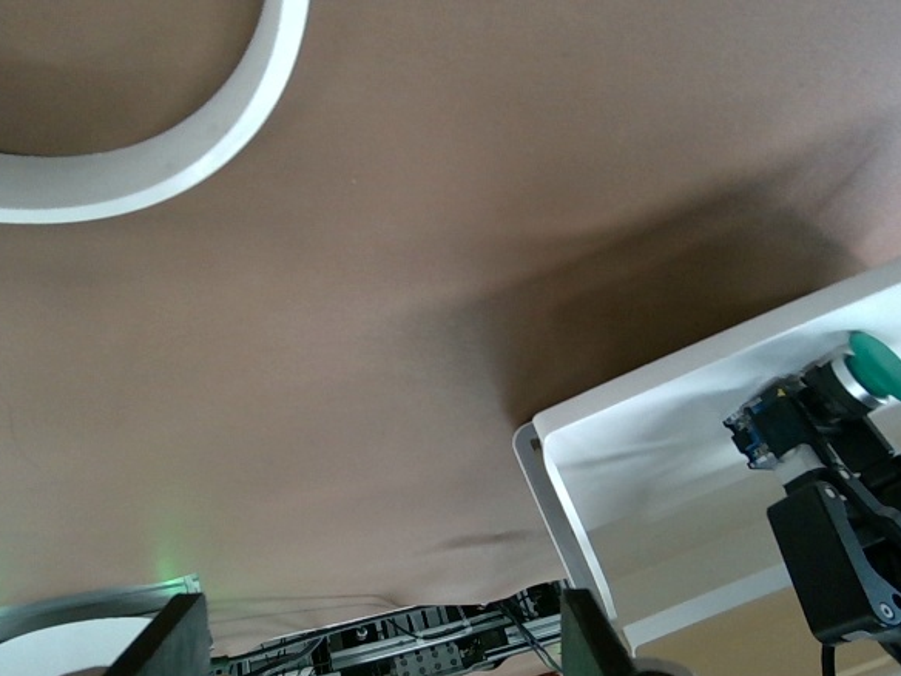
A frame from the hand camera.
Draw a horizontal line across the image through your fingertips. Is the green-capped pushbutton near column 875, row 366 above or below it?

above

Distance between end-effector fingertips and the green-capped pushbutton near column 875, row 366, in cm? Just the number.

27.0

